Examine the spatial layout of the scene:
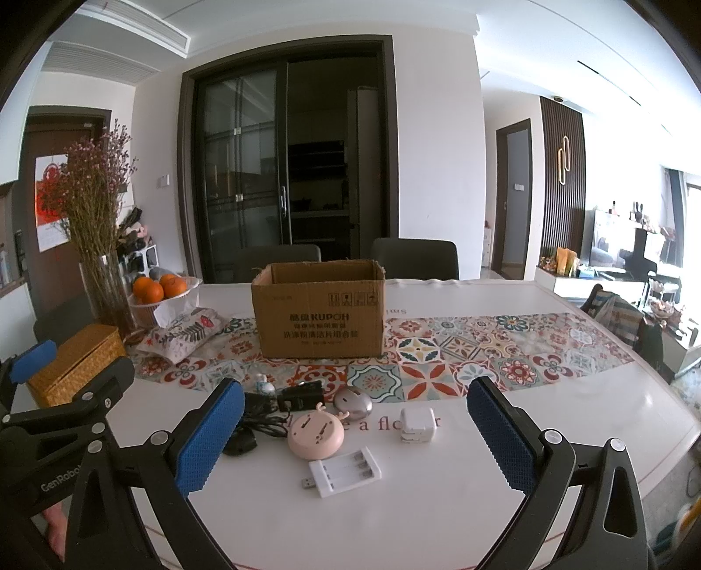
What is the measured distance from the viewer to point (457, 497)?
228 mm

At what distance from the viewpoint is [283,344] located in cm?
48.3

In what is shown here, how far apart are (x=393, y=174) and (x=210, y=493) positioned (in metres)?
1.700

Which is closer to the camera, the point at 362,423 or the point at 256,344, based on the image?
the point at 362,423

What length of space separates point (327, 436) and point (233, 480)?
134mm

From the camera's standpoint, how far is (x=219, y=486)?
0.239m

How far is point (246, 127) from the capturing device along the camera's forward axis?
1.508 meters

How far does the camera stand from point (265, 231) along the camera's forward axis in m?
1.805

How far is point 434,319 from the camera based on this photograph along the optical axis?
2.109 feet

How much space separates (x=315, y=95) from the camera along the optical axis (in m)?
1.652

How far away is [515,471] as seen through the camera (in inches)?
2.49

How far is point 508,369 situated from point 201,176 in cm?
213.9

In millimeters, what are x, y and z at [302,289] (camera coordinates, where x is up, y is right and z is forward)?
(21, -85, 435)

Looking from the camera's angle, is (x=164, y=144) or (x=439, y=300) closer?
(x=439, y=300)

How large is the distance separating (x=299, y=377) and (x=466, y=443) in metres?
0.291

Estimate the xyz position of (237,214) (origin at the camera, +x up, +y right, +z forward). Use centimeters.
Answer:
(63.5, -84.6, 175.6)

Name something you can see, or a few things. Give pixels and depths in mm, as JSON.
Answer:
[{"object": "worktop", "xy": [438, 508], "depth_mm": 219}, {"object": "pink round gadget", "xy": [316, 436], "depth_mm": 292}, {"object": "open cardboard box", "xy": [319, 322], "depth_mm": 459}, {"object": "white battery charger", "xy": [344, 472], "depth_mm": 274}, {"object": "patterned runner", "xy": [482, 350], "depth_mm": 503}, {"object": "white cube plug", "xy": [418, 424], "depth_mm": 308}]

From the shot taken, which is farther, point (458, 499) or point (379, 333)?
point (379, 333)
